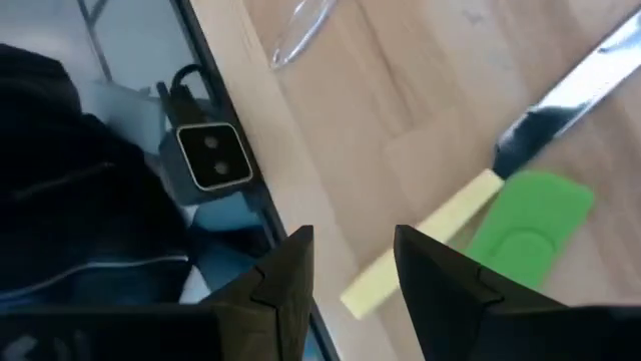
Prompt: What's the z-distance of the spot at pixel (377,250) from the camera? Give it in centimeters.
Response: That's 19 centimeters.

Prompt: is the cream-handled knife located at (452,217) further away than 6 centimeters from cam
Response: Yes

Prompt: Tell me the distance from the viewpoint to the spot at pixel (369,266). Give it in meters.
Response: 0.19 meters.

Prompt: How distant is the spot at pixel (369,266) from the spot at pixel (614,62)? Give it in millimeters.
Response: 144 millimeters

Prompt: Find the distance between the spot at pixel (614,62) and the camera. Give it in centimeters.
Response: I'd estimate 12 centimeters.

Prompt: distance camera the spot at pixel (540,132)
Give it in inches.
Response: Looks like 5 inches.

